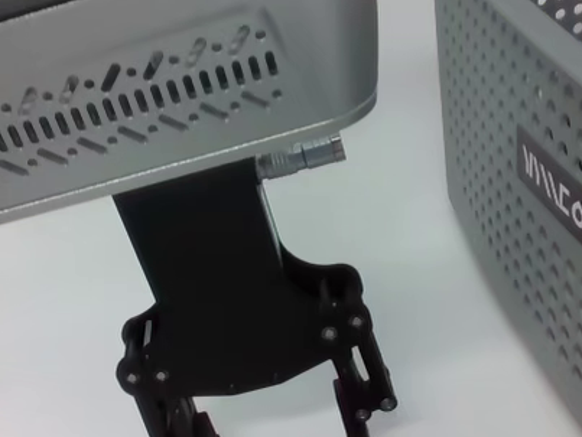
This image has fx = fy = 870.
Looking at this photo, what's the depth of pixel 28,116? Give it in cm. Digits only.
19

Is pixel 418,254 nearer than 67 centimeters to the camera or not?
Yes.

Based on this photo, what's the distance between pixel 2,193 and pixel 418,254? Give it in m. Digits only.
0.27

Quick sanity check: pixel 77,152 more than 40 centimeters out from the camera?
No.

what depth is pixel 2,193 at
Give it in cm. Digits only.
20

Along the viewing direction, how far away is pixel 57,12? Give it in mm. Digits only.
182

